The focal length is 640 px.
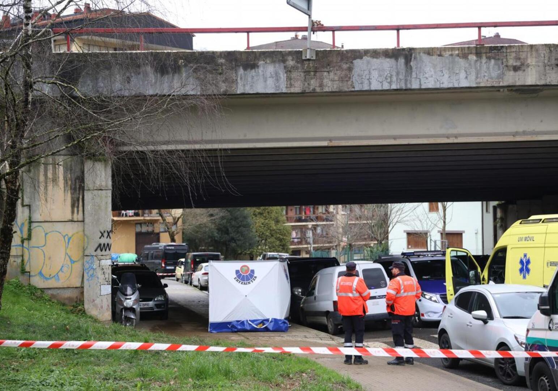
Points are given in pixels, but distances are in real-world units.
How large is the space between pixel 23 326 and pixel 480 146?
1172 cm

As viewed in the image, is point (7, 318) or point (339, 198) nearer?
point (7, 318)

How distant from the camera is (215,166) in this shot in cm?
1955

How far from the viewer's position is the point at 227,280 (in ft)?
54.1

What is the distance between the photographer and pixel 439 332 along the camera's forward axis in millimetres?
12242

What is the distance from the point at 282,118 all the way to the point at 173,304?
14.2m

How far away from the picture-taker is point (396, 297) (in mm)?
11219

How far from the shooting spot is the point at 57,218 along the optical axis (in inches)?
602

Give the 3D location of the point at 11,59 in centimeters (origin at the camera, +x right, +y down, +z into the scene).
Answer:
(-425, -215, 1019)

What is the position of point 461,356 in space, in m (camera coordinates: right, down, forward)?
(2.66, 2.34, 9.34)

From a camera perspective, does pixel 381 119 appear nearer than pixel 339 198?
Yes

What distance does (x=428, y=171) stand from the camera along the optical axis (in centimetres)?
2158

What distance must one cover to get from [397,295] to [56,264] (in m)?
8.35

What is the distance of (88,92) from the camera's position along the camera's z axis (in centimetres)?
1395

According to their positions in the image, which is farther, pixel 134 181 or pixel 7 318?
pixel 134 181

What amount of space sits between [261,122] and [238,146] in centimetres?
83

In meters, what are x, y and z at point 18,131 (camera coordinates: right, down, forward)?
(-4.10, -1.01, 10.09)

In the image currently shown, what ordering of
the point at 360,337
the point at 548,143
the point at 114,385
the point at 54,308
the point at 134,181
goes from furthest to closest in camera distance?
1. the point at 134,181
2. the point at 548,143
3. the point at 54,308
4. the point at 360,337
5. the point at 114,385

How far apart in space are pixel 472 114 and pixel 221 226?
157 feet

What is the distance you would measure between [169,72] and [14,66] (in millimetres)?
3968

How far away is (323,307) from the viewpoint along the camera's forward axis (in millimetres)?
17516

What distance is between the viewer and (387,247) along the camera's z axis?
2115 inches

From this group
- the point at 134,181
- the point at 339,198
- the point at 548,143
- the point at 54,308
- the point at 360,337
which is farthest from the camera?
the point at 339,198
